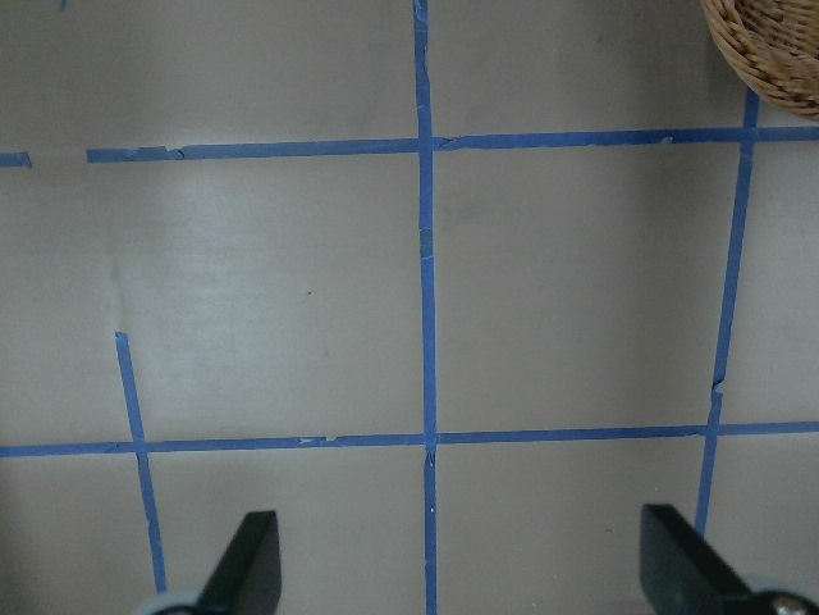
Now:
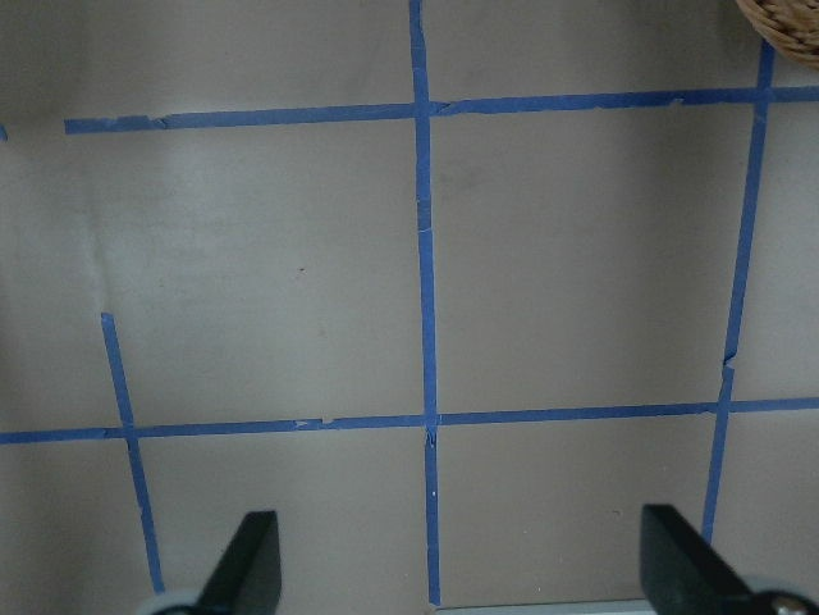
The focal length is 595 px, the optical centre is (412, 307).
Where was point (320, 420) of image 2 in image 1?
[324, 438]
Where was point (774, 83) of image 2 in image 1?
[760, 124]
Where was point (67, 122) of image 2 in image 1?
[89, 151]
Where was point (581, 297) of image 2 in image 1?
[576, 323]
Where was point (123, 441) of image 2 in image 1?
[133, 455]
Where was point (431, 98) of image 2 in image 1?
[435, 134]
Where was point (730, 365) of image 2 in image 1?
[718, 390]
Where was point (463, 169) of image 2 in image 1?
[464, 201]
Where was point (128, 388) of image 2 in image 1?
[139, 405]
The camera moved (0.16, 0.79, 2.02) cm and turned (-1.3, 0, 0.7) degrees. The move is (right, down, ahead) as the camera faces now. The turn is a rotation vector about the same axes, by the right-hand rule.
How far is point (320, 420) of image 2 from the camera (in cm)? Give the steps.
Match in image 1: (324, 438)
Lens distortion: small
With the camera's turn undone = (324, 438) rotated by (1.3, 0, -0.7) degrees = (326, 425)
Shift in x = 326 - 320 = 6 px, too small to triangulate
Depth ~ 48.1 cm
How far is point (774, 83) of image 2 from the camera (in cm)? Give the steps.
Match in image 1: (760, 124)
Lens distortion: small
With the camera's turn undone = (760, 124) rotated by (1.3, 0, -0.7) degrees = (760, 105)
Shift in y = 105 - 83 = 22 px
Pixels from centre = 105 - 307 = -202 px
Depth = (focal length * move down - pixels from centre * move ahead) / shift = (595 * 0.79 - (-202) * 2.02) / 22 = (470.05 - (-408.04)) / 22 = 878.09 / 22 = 39.9 cm
